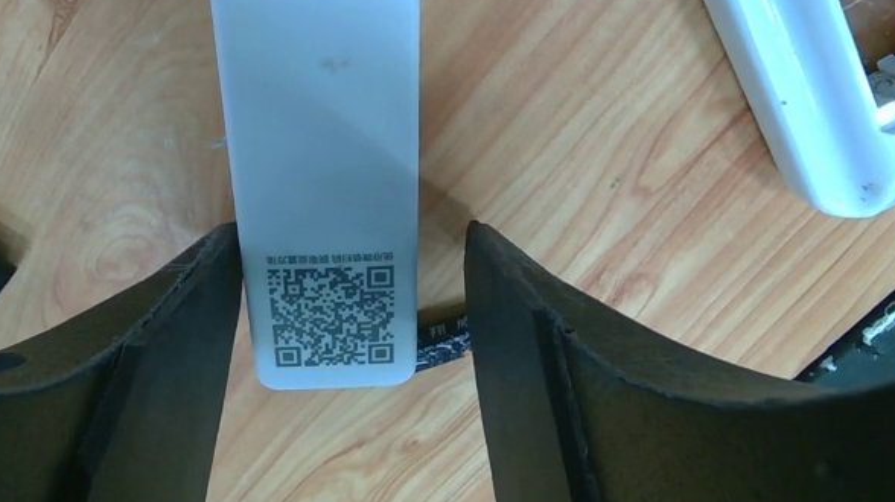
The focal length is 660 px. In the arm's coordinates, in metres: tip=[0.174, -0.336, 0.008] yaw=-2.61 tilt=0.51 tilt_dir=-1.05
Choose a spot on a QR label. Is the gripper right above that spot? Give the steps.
QR label: pixel (329, 300)
Where the gripper would land: (351, 232)
Error right in the picture ≈ -0.005 m
Error up in the picture ≈ -0.006 m
Picture right, in the arm's axes = (cos(yaw), sin(yaw)) = (cos(-2.61), sin(-2.61)) = (-0.862, -0.507)
Picture up, in the arm's axes = (-sin(yaw), cos(yaw)) = (0.507, -0.862)
Move = error right × picture right + error up × picture up = -0.005 × (-0.862, -0.507) + (-0.006) × (0.507, -0.862) = (0.001, 0.008) m
Target = tip + move = (0.174, -0.336) + (0.001, 0.008) = (0.175, -0.328) m
Length of the move = √(0.001² + 0.008²) = 0.008 m
Lined up (within 0.02 m)? 0.008 < 0.02, so yes
